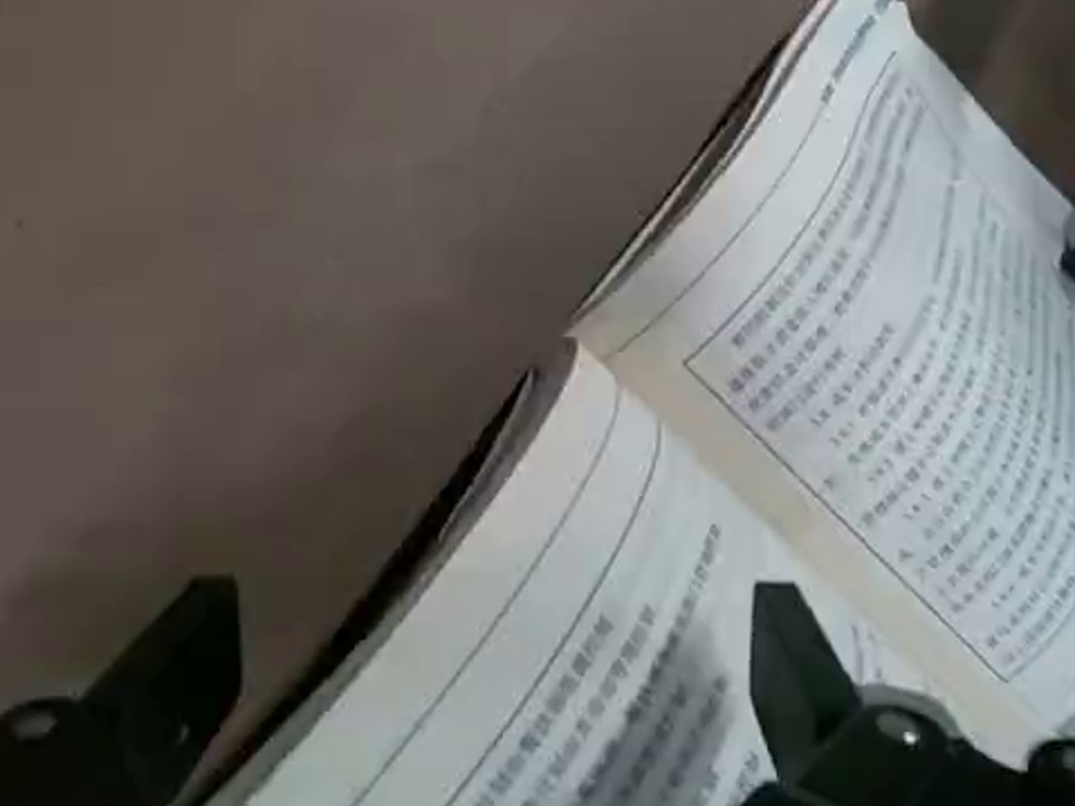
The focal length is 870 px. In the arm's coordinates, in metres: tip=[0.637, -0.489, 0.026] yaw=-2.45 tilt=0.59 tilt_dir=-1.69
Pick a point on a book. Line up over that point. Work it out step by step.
Book: pixel (840, 380)
Spot straight below the gripper: (500, 595)
Offset right in the picture ≈ 0.082 m
Offset up in the picture ≈ 0.045 m
Picture right, in the arm's axes = (cos(yaw), sin(yaw)) = (cos(-2.45), sin(-2.45)) = (-0.770, -0.638)
Picture up, in the arm's axes = (-sin(yaw), cos(yaw)) = (0.638, -0.770)
Move = offset right * picture right + offset up * picture up = 0.082 * (-0.770, -0.638) + 0.045 * (0.638, -0.770) = (-0.034, -0.087) m
Goal = tip + move = (0.637, -0.489) + (-0.034, -0.087) = (0.603, -0.576) m
Length of the move = sqrt((-0.034)^2 + (-0.087)^2) = 0.093 m
Lined up before moving (within 0.02 m)? 0.093 >= 0.02, so no
